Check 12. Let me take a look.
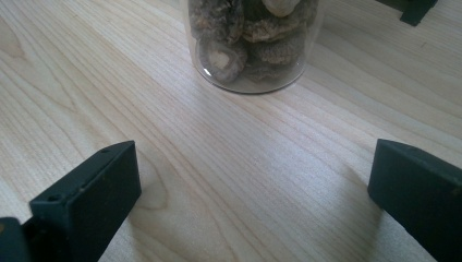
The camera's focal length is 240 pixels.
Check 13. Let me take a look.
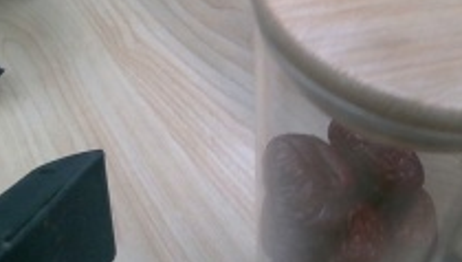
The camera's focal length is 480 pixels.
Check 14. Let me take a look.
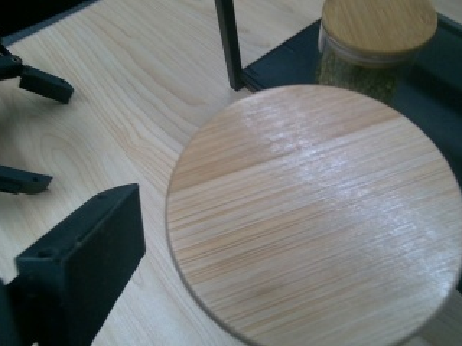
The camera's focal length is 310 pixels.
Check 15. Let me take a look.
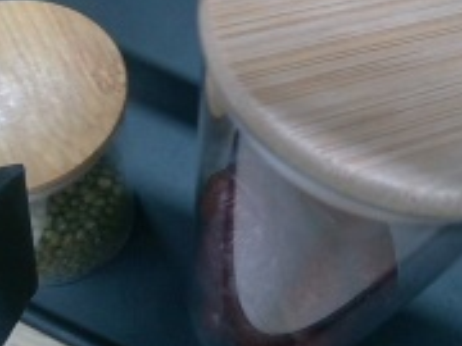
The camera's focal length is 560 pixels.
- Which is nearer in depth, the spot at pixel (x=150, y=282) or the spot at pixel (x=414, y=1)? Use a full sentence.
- Checking the spot at pixel (x=150, y=282) against the spot at pixel (x=414, y=1), the one with less depth is the spot at pixel (x=414, y=1).
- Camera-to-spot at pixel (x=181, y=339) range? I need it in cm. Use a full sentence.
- The spot at pixel (x=181, y=339) lies at roughly 22 cm from the camera.
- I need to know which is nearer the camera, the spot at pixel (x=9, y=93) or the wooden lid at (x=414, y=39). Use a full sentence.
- Of the spot at pixel (x=9, y=93) and the wooden lid at (x=414, y=39), nearest the camera position is the wooden lid at (x=414, y=39).
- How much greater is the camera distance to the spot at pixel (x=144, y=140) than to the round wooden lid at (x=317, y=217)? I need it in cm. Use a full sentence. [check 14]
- Relative to the round wooden lid at (x=317, y=217), the spot at pixel (x=144, y=140) is further back by 23 cm.
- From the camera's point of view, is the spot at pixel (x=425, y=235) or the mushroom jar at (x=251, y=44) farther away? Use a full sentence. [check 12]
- Comparing the mushroom jar at (x=251, y=44) with the spot at pixel (x=425, y=235), the object at greater depth is the mushroom jar at (x=251, y=44).
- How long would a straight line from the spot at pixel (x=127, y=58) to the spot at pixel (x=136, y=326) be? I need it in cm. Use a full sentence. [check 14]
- The spot at pixel (x=136, y=326) lies at a distance from the spot at pixel (x=127, y=58) of about 29 cm.
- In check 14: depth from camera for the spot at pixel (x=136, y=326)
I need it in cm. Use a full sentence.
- The spot at pixel (x=136, y=326) is at a depth of 23 cm.
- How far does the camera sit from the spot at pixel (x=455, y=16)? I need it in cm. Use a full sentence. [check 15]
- The range from the camera to the spot at pixel (x=455, y=16) is 9 cm.
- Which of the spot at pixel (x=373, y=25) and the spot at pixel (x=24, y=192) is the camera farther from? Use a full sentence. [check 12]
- Out of the spot at pixel (x=373, y=25) and the spot at pixel (x=24, y=192), the one further from the camera is the spot at pixel (x=373, y=25).
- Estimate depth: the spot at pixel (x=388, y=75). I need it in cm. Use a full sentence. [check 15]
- Looking through the camera, the spot at pixel (x=388, y=75) is about 9 cm away.
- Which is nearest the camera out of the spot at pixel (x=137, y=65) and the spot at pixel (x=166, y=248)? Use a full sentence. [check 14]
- Comparing the spot at pixel (x=137, y=65) with the spot at pixel (x=166, y=248), the nearer to the camera is the spot at pixel (x=166, y=248).
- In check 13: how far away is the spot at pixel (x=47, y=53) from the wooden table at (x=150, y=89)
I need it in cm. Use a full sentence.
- The direct distance between the wooden table at (x=150, y=89) and the spot at pixel (x=47, y=53) works out to 8 cm.
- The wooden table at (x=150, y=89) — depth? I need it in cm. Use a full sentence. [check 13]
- Looking through the camera, the wooden table at (x=150, y=89) is about 30 cm away.
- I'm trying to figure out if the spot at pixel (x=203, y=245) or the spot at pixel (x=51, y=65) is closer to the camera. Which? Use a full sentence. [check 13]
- Of the spot at pixel (x=203, y=245) and the spot at pixel (x=51, y=65), the camera is closer to the spot at pixel (x=203, y=245).
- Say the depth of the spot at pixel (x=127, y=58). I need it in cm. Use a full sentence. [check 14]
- From the look of it, the spot at pixel (x=127, y=58) is 38 cm from the camera.
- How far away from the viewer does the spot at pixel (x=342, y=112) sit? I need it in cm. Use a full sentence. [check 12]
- The spot at pixel (x=342, y=112) has a depth from the camera of 11 cm.
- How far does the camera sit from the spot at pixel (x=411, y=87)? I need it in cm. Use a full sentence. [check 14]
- Looking through the camera, the spot at pixel (x=411, y=87) is about 31 cm away.
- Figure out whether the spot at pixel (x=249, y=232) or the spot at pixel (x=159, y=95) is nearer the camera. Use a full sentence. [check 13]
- Of the spot at pixel (x=159, y=95) and the spot at pixel (x=249, y=232), nearest the camera position is the spot at pixel (x=249, y=232).
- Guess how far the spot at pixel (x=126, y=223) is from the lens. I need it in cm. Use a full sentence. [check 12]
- The range from the camera to the spot at pixel (x=126, y=223) is 9 cm.
